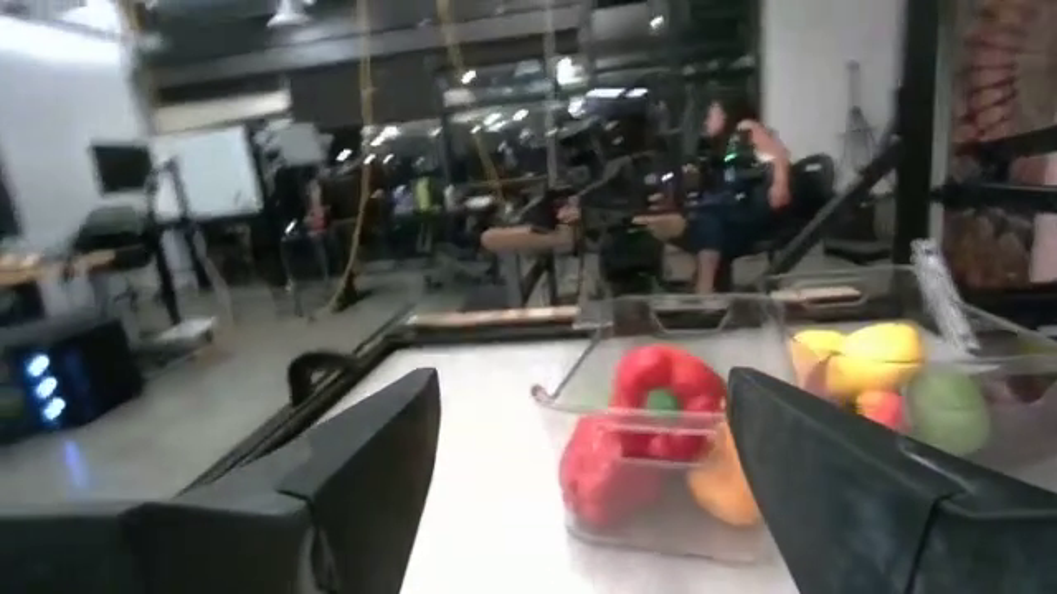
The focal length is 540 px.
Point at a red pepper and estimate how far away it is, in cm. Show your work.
Position in the image: (611, 485)
Edges: (569, 444), (633, 511)
Apparent span = sqrt((633 - 569)**2 + (511 - 444)**2) = 93 px
Real span ~ 5.7 cm
Depth = focal length * real span / apparent span = 540 * 5.7 / 93 = 33.1 cm
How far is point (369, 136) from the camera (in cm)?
447.6
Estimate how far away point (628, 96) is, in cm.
65.7
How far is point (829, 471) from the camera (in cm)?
7.4
